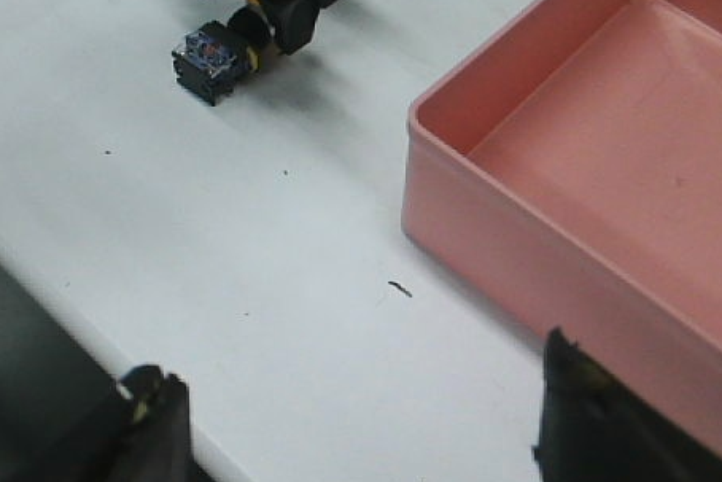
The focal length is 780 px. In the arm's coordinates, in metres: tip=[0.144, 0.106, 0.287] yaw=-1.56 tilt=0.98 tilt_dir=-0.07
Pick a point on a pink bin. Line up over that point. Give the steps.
Pink bin: at (633, 169)
Spot straight below the gripper: below the picture
Offset right in the picture ≈ 0.207 m
Offset up in the picture ≈ 0.261 m
Picture right, in the arm's axes = (cos(yaw), sin(yaw)) = (cos(-1.56), sin(-1.56)) = (0.011, -1.000)
Picture up, in the arm's axes = (-sin(yaw), cos(yaw)) = (1.000, 0.011)
Move = offset right × picture right + offset up × picture up = 0.207 × (0.011, -1.000) + 0.261 × (1.000, 0.011) = (0.263, -0.204) m
New position = tip + move = (0.144, 0.106) + (0.263, -0.204) = (0.407, -0.098) m
Distance to move = √(0.263² + (-0.204)²) = 0.333 m
Lined up before moving (within 0.02 m)? 0.333 ≥ 0.02, so no
